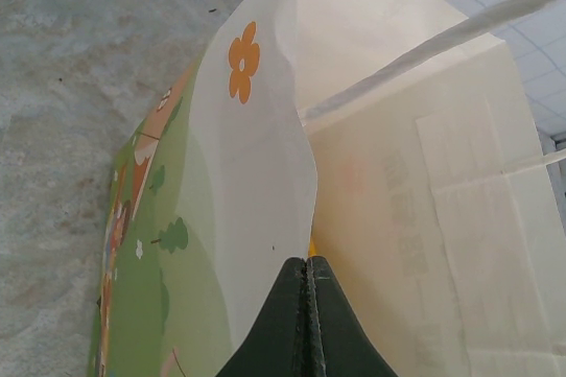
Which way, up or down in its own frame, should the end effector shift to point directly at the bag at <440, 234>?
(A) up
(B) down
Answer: B
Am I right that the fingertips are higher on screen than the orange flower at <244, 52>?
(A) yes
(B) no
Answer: B
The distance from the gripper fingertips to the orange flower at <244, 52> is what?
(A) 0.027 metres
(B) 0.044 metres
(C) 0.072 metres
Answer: C
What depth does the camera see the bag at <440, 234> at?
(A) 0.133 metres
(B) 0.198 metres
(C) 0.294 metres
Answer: B
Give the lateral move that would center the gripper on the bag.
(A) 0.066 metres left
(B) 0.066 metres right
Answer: B
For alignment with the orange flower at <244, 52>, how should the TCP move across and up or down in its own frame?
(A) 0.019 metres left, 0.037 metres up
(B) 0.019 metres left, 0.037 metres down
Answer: A
